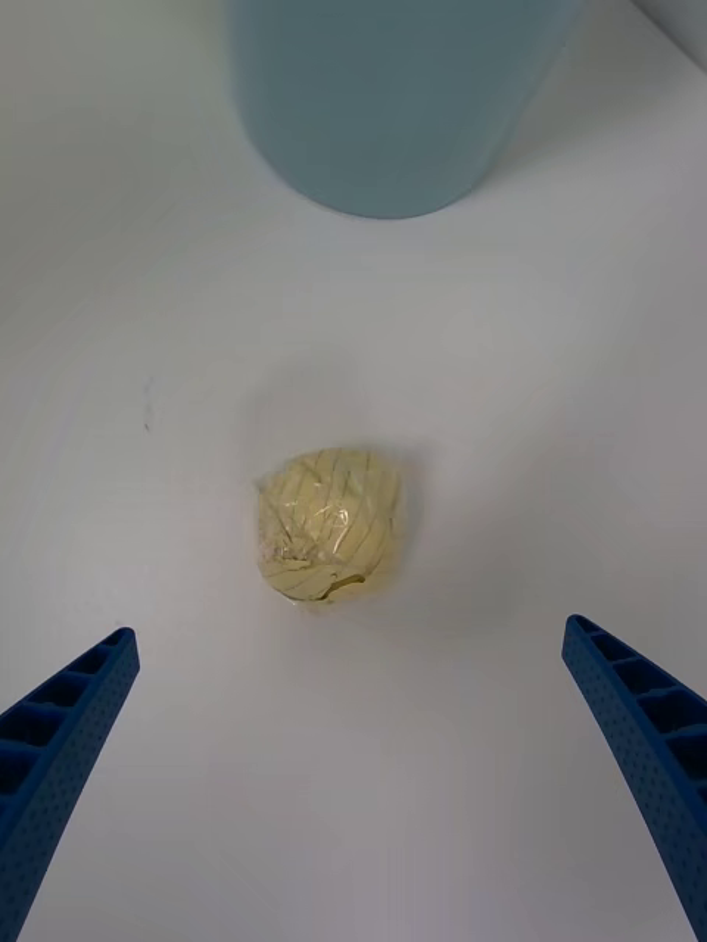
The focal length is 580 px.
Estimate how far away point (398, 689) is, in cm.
27.6
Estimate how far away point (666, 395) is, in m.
0.30
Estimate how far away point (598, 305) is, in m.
0.30
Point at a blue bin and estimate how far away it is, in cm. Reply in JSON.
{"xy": [391, 102], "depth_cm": 21.2}
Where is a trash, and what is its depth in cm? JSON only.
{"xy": [330, 524], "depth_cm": 22.3}
